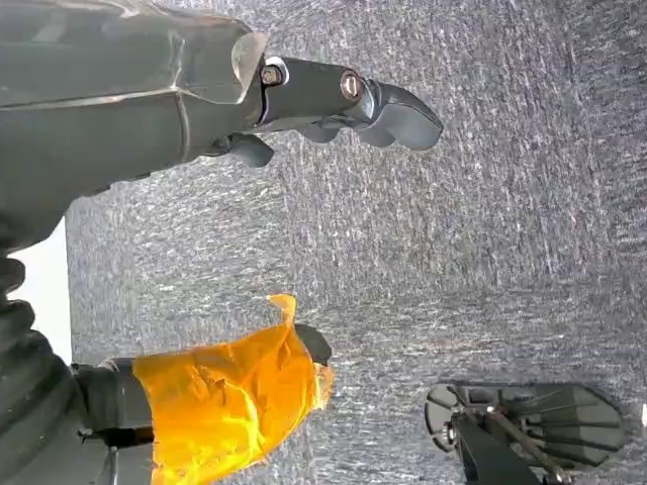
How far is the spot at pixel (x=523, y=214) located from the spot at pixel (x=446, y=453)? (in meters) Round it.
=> 0.35 meters.
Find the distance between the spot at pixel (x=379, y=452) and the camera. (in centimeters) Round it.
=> 67 centimeters.
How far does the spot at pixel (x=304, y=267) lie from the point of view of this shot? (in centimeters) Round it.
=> 76 centimeters.
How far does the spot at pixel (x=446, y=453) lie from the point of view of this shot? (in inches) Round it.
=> 24 inches.
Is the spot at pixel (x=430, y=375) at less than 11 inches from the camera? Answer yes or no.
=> No.
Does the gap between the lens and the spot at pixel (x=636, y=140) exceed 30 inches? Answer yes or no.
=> No.
